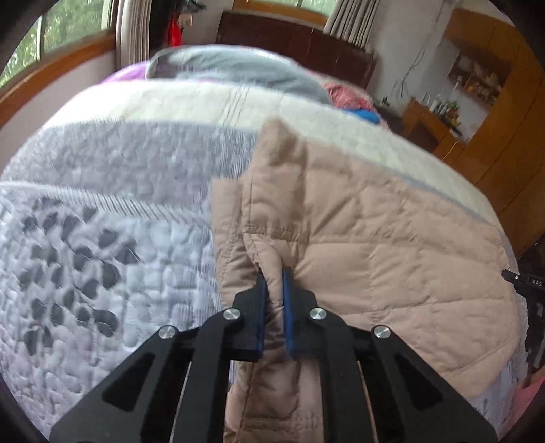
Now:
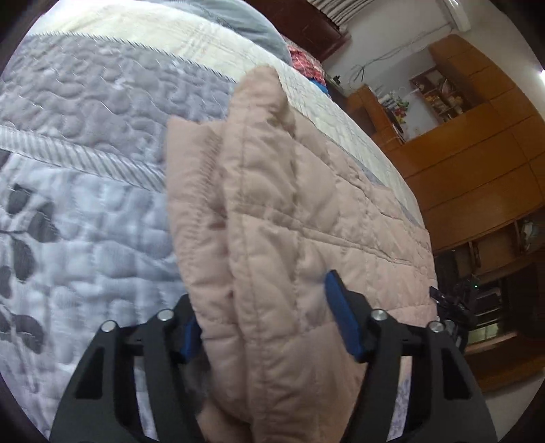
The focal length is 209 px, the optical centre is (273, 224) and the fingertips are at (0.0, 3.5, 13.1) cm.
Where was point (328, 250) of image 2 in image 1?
[345, 249]
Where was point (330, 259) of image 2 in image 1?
[348, 257]
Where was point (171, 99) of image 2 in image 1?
[217, 162]
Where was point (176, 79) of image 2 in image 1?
[219, 145]
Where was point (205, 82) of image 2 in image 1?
[243, 142]
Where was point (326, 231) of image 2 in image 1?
[341, 233]
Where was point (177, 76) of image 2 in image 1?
[220, 143]
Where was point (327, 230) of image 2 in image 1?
[343, 233]
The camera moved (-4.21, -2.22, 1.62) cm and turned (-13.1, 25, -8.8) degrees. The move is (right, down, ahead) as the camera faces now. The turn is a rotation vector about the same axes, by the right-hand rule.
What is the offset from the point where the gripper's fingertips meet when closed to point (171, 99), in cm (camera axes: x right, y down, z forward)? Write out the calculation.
Same point in image 1: (217, 162)
Lens distortion: too large to triangulate
Depth ~ 12.6 cm
Right of the camera ~ -8.0 cm
Down from the camera ~ -9.7 cm
Offset = (right, down, depth) - fingertips = (-8.0, -9.7, 12.6) - (0.0, 3.5, 13.1) = (-8.0, -13.2, -0.5) cm
Between the fingers? no
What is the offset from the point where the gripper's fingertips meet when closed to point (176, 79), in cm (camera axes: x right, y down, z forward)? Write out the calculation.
Same point in image 1: (219, 145)
Lens distortion: too large to triangulate
Depth ~ 13.5 cm
Right of the camera ~ -8.5 cm
Down from the camera ~ -12.7 cm
Offset = (right, down, depth) - fingertips = (-8.5, -12.7, 13.5) - (0.0, 3.5, 13.1) = (-8.5, -16.2, 0.4) cm
Between the fingers? no
